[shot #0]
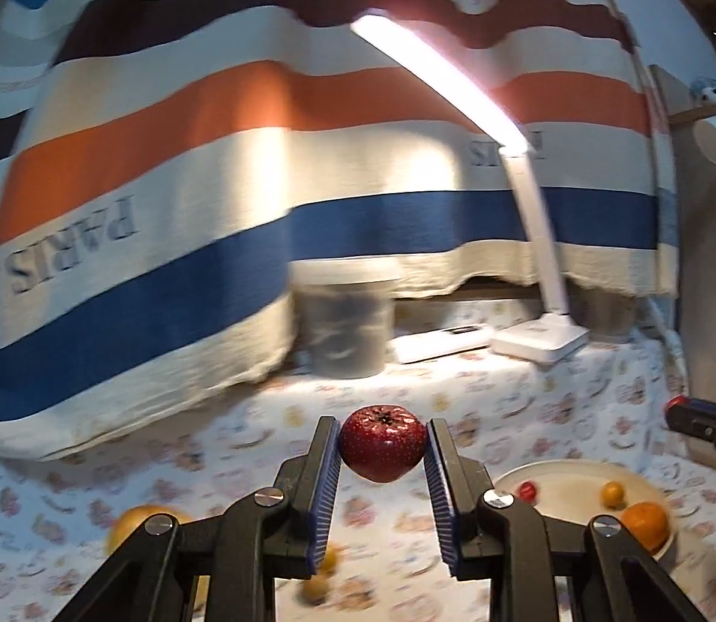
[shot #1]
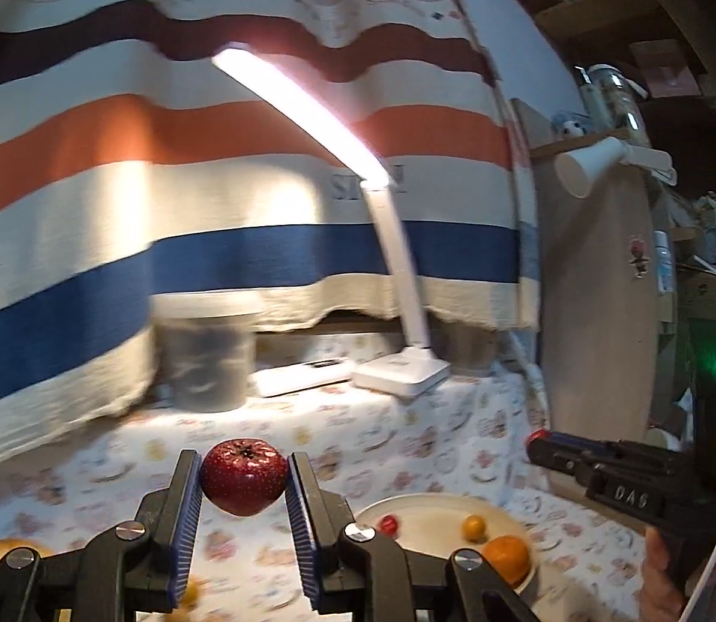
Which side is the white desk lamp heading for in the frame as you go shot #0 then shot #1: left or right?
left
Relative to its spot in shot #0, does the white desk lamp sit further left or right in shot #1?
left
